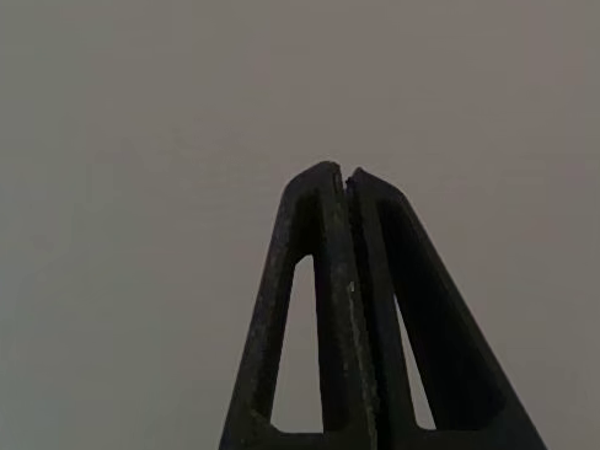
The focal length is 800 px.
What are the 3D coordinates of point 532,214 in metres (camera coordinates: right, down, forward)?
(0.163, -0.006, 0.566)

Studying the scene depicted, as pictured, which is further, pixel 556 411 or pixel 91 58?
pixel 556 411

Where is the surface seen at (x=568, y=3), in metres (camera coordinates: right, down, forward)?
(0.155, -0.127, 0.466)

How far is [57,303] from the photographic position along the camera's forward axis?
2.081 ft

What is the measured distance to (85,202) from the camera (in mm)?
568

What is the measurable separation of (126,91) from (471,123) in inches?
8.76

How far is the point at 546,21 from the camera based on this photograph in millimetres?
474

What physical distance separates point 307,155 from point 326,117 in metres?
0.03

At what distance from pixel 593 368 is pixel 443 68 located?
0.32 m

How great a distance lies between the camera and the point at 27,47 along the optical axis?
1.604 ft

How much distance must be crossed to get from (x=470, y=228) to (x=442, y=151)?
2.81 inches

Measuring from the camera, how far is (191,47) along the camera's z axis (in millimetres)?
487

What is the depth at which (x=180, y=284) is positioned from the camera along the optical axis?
0.62 meters

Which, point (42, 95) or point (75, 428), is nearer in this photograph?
point (42, 95)

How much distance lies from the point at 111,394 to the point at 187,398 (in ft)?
0.22

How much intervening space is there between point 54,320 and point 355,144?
0.29m

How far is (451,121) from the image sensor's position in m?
0.52

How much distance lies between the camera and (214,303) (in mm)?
629

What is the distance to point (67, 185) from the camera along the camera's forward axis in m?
0.56

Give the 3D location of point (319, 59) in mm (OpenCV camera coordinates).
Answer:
(12, -100, 491)
